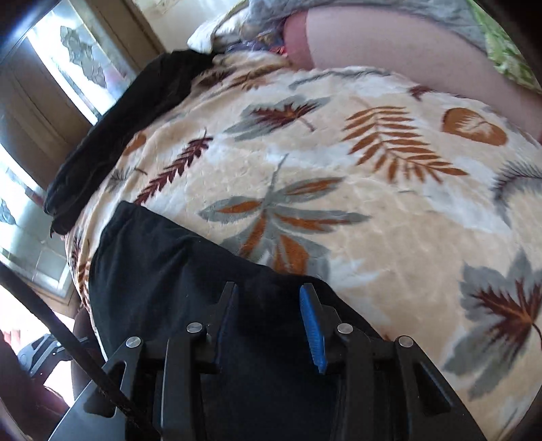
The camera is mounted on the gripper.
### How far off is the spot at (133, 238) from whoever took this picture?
Maybe 196 mm.

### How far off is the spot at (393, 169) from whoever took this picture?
Maybe 174 mm.

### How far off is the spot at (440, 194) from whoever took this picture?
Maybe 145 mm.

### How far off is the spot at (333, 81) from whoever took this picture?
Maybe 295 mm.

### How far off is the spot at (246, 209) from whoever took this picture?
Maybe 208 mm.

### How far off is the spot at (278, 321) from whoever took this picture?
Maybe 129 mm.

